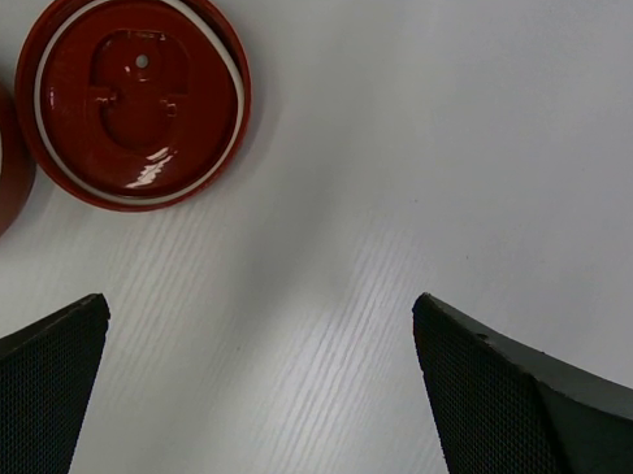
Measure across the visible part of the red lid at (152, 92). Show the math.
Physical size: about 11.6 cm
Edges: (16, 92), (250, 92)
Size in the image = 250 - 16 = 234 px
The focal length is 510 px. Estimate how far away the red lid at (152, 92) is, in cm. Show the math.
Depth = focal length * physical size / size in the image = 510 * 11.6 / 234 = 25.3 cm
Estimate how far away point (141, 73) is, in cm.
25.6
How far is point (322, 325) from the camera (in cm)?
27.2
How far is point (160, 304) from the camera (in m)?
0.273
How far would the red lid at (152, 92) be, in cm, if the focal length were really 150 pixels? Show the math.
Depth = focal length * physical size / size in the image = 150 * 11.6 / 234 = 7.4 cm
